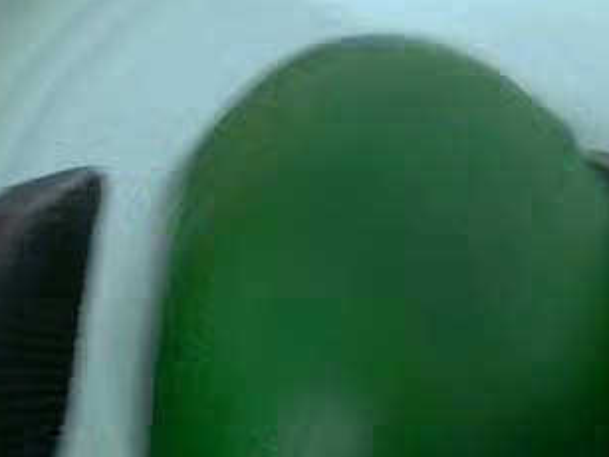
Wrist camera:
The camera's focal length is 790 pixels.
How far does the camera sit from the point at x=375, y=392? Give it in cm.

About 7.0 centimetres.

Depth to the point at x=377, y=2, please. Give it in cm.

About 14.2 centimetres.

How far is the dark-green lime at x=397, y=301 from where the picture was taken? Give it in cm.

About 7.3 centimetres.

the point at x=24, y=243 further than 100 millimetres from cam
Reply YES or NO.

NO.

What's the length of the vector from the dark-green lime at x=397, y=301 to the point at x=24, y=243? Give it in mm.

About 35 millimetres.

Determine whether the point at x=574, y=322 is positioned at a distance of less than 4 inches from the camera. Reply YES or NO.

YES.

